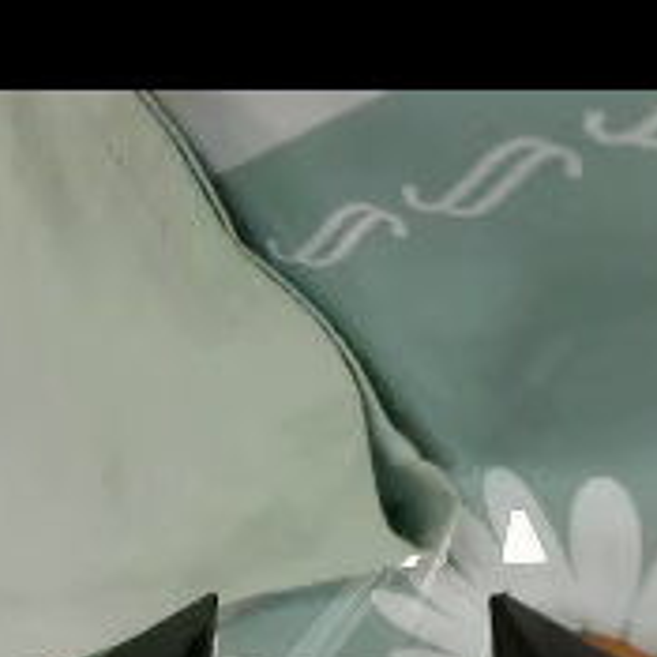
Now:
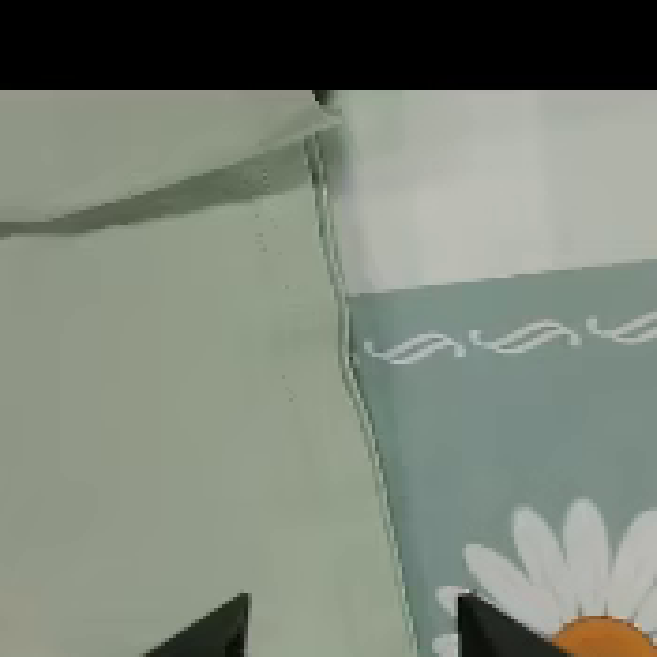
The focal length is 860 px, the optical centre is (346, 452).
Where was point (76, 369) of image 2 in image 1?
out of view
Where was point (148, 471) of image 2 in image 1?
[69, 464]
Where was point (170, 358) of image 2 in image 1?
[30, 338]
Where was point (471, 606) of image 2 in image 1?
on the gripper
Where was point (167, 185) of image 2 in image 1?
out of view
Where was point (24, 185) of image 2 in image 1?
out of view
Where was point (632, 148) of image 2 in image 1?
out of view
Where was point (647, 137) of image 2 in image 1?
out of view
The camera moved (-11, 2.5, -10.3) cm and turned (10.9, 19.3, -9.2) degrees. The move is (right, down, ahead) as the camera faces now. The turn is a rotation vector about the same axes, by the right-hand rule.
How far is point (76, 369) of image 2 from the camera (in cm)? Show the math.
In image 1: out of view, so can't triangulate
Depth ≈ 33.9 cm
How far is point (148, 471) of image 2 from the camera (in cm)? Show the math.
In image 1: (69, 464)
Lens distortion: small
With the camera's turn undone = (69, 464) rotated by (-10.9, -19.3, 9.2) degrees = (-327, 568)
Disparity in x = -327 - 148 = -475 px
Pixels from centre = -327 - 346 = -673 px
Depth = (focal length * move right - pixels from centre * move ahead) / disparity = (860 * (-11) - (-673) * (-10.3)) / (-475) = (-9460 - 6931.9) / (-475) = -16391.9 / (-475) = 34.5 cm
